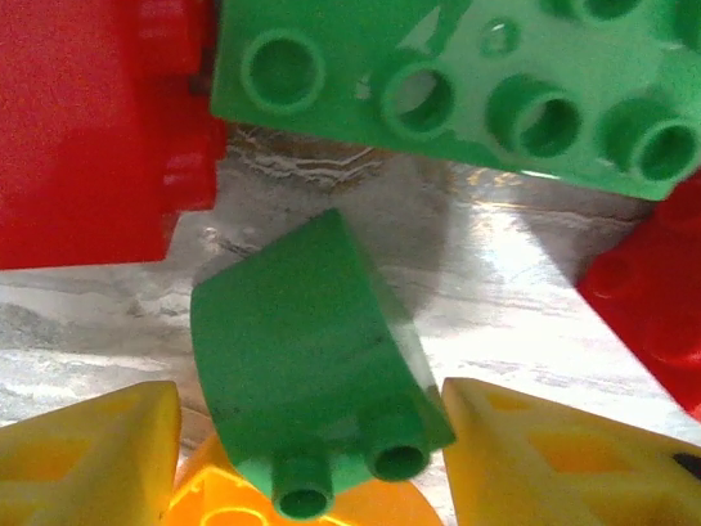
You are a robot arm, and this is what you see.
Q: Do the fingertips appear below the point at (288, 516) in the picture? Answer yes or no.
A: No.
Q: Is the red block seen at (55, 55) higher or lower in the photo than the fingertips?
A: The red block seen at (55, 55) is higher in the photo.
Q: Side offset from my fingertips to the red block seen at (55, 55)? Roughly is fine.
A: For the red block seen at (55, 55): 0.02 m left.
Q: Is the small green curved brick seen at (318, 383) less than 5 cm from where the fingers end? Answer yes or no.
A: yes
